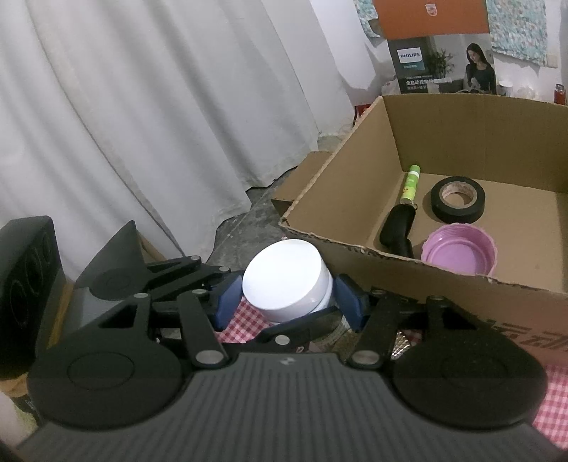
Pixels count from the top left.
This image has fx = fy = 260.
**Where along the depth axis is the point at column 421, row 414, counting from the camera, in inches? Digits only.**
1.4

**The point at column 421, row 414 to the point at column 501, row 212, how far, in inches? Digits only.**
11.0

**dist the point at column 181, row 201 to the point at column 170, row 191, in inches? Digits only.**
2.7

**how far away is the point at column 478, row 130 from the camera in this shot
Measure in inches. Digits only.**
8.7

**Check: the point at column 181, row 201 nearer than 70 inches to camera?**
Yes

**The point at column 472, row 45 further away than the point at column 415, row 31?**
No

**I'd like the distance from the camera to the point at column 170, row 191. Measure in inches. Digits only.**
39.9

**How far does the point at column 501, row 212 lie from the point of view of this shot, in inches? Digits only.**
8.6

